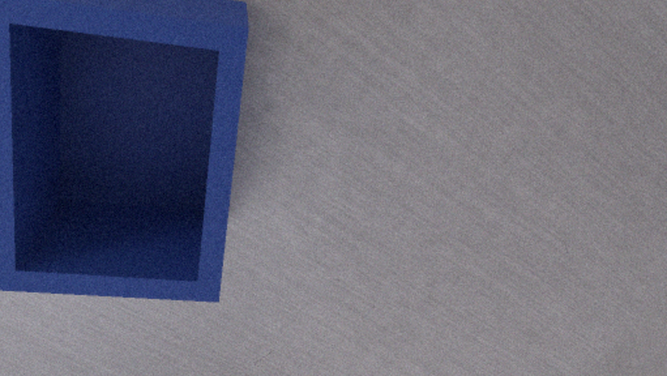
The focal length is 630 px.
Find the distance between the bin at (108,136) and the camera. 251mm
Can you tell how far point (415,119) is from the camera? 270mm
Need depth of point (539,351) from the camera. 331mm
Estimate depth: point (162,246). 236mm
